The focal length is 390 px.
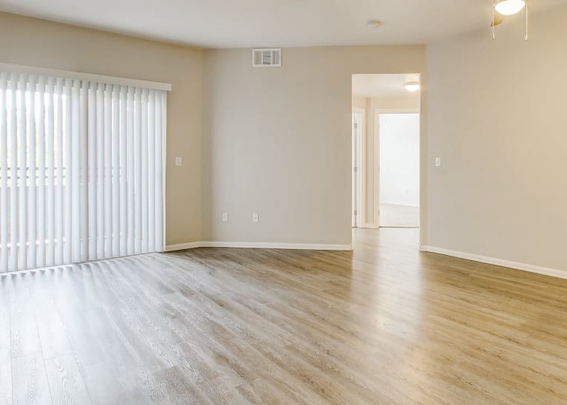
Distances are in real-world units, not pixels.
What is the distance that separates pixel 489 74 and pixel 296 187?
2838 millimetres

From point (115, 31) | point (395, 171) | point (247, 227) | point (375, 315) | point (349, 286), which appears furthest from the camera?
point (395, 171)

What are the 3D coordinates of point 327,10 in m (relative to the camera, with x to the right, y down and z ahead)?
(0.47, -2.02, 3.95)

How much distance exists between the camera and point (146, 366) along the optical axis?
7.93 feet

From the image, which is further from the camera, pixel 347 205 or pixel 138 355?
pixel 347 205

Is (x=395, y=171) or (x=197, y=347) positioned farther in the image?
(x=395, y=171)

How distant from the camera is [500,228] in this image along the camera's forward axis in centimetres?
460

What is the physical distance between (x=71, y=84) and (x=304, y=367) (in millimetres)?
4100

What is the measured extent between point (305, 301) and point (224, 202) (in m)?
2.58

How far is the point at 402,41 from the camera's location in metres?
4.97

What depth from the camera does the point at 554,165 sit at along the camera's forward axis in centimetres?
409

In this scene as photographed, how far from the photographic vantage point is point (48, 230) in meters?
4.54

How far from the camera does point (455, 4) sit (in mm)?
3757

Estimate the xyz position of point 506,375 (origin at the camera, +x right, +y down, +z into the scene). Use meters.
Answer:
(1.28, 0.99, 2.27)

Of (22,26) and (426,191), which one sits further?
(426,191)

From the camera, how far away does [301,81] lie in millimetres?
5364

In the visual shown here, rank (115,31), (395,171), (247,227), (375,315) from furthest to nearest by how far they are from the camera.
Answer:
(395,171) → (247,227) → (115,31) → (375,315)

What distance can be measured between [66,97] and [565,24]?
5527 millimetres

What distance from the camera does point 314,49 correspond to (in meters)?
5.31

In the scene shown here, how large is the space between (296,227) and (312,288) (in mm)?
1798

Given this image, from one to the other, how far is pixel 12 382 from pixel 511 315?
3.45 meters

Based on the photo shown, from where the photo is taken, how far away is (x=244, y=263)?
479 centimetres

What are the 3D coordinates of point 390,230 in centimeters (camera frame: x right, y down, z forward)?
(196, 49, 709)
